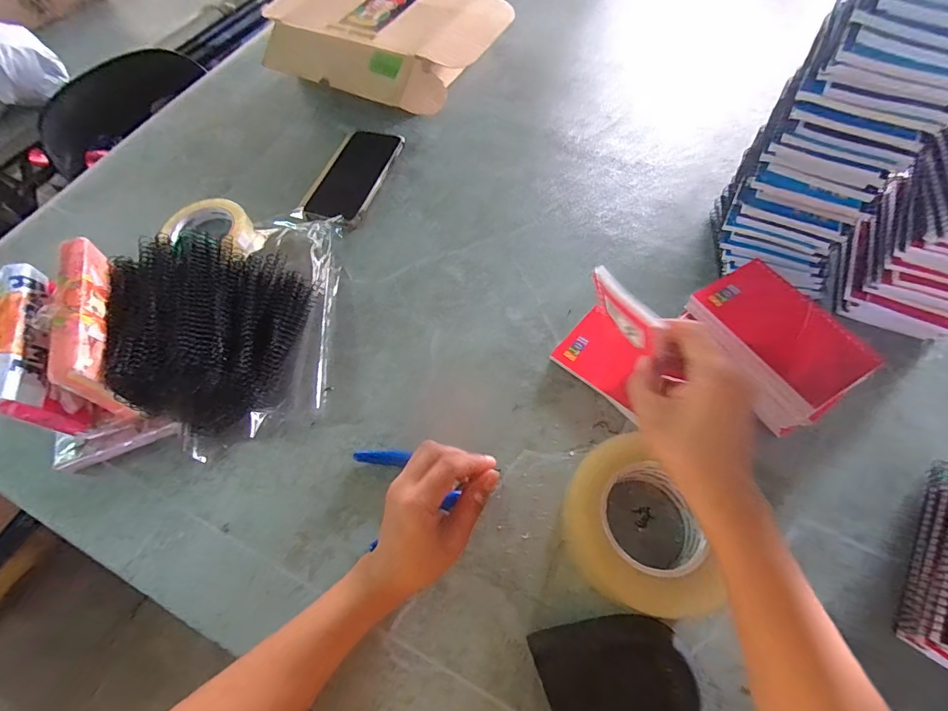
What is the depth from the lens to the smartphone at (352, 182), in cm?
58.6
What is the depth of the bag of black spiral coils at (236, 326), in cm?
45.0
